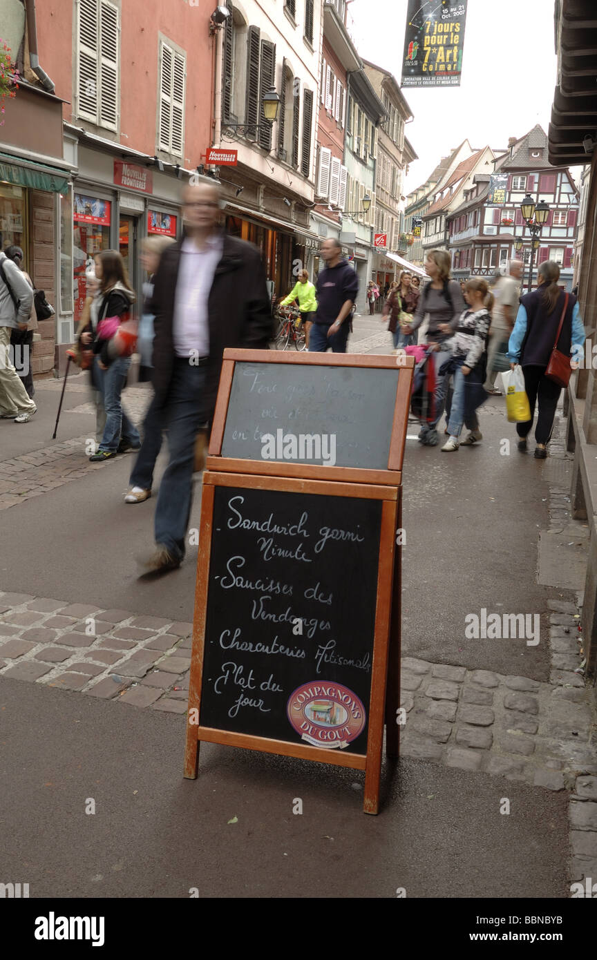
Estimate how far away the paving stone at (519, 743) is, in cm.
334.2
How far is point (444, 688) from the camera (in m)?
3.78
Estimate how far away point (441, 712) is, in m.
3.60
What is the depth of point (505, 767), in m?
3.19
